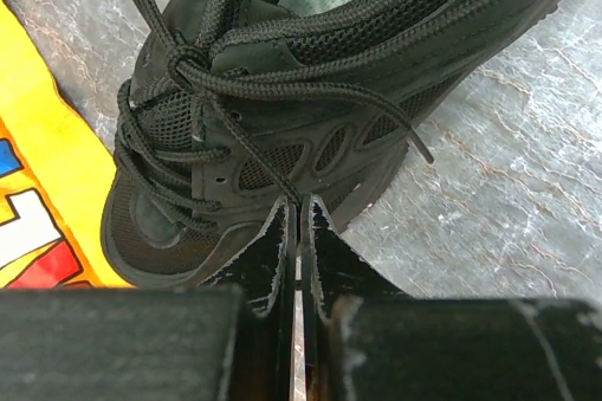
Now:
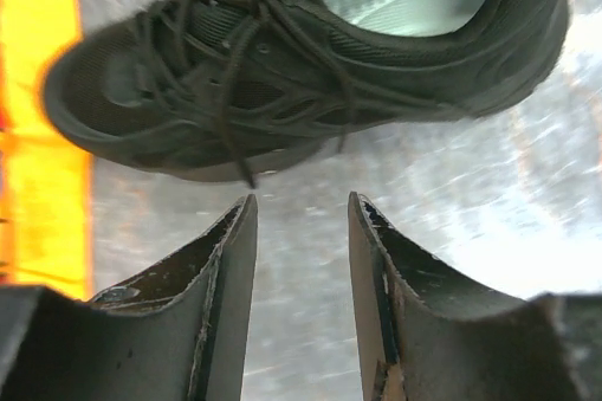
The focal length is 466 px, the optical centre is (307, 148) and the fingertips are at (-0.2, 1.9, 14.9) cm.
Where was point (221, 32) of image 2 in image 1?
[184, 128]
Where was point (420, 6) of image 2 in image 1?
out of view
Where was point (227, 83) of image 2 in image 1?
[234, 173]
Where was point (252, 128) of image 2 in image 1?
[303, 193]
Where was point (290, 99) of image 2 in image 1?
[315, 145]
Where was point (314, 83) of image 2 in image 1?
[322, 115]
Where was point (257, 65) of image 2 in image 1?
[245, 138]
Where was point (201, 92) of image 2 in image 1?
[220, 196]
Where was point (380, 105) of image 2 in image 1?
[428, 79]
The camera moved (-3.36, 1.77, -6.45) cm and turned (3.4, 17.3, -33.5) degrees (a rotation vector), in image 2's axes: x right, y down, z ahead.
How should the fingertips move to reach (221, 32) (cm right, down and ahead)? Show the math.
Match in image 1: (184, 128)
Lens distortion: small
With the camera's turn undone = (184, 128) rotated by (-3.4, -17.3, 33.5) degrees = (54, 37)
Shift in x = 54 - 221 = -167 px
Pixels from centre = 54 - 307 = -253 px
Depth = (focal length * move right - pixels from centre * move ahead) / shift = (466 * (-3.36) - (-253) * (-6.45)) / (-167) = (-1565.76 - 1631.85) / (-167) = -3197.61 / (-167) = 19.1 cm
Right of the camera = (x - centre x) * depth / focal length = (221 - 307) * 19.1 / 466 = -3.5 cm
Down from the camera = (y - centre y) * depth / focal length = (32 - 148) * 19.1 / 466 = -4.8 cm
Offset = (right, down, depth) - fingertips = (-3.5, -4.8, 19.1) - (-0.2, 1.9, 14.9) = (-3.3, -6.7, 4.2) cm
Between the fingers? no
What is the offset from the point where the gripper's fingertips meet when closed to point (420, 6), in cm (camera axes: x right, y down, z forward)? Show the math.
Match in image 1: out of view, so can't triangulate
Estimated depth ≈ 22.3 cm
Right of the camera = (x - centre x) * depth / focal length = (420 - 307) * 22.3 / 466 = 5.4 cm
Down from the camera = (y - centre y) * depth / focal length = (6 - 148) * 22.3 / 466 = -6.8 cm
Offset = (right, down, depth) - fingertips = (5.4, -6.8, 22.3) - (-0.2, 1.9, 14.9) = (5.6, -8.7, 7.4) cm
Between the fingers? no
